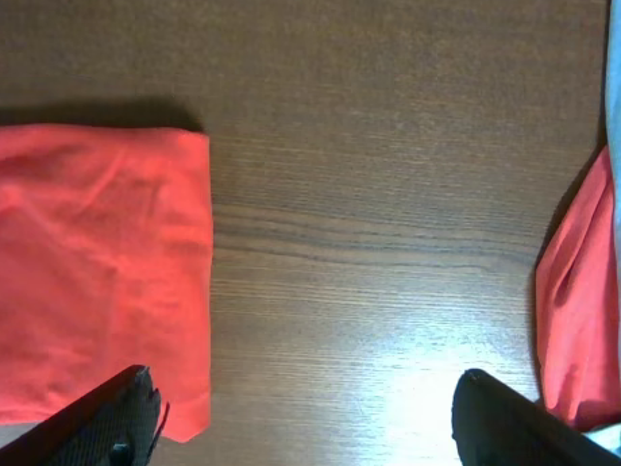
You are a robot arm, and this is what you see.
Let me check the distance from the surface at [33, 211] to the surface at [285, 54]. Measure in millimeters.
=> About 170 mm.
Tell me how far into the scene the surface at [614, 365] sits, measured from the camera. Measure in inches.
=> About 12.0 in.
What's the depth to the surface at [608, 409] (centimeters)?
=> About 30.7 cm.
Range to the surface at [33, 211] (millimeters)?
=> About 243 mm.
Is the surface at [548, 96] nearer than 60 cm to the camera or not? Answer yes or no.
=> Yes.
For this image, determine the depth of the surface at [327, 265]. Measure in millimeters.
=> About 284 mm.
